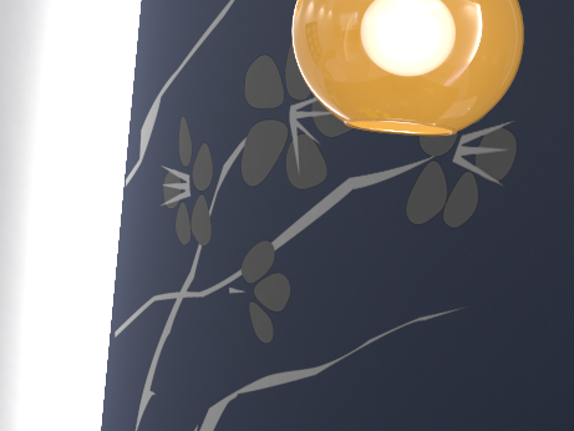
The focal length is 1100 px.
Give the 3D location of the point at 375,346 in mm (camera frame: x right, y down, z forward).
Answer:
(316, 468, 3939)

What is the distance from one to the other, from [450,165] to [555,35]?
59cm

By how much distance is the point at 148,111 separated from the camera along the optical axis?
5.32 meters

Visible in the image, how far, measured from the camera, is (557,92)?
11.0ft

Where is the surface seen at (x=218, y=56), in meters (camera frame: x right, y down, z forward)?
(-0.30, -0.70, 4.89)

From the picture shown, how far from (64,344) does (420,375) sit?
7.98 ft

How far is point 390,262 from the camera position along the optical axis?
391 centimetres

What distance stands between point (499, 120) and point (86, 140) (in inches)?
106

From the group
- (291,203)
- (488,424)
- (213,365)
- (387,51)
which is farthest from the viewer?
(213,365)

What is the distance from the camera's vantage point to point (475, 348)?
356cm

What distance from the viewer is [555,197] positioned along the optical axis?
334cm

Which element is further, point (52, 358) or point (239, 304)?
point (52, 358)

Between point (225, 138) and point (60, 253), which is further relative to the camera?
point (60, 253)

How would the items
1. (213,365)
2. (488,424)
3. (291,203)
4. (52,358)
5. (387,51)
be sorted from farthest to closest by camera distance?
1. (52,358)
2. (213,365)
3. (291,203)
4. (488,424)
5. (387,51)

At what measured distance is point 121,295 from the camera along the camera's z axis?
212 inches

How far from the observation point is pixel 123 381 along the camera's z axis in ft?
17.4

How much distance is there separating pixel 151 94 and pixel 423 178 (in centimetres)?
192

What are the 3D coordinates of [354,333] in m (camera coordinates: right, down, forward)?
(0.25, 0.43, 4.03)

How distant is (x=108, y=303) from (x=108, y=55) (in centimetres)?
126

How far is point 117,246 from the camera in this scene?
5.78 metres

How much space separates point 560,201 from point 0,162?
302 centimetres

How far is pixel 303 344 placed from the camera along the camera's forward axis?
4.26 meters
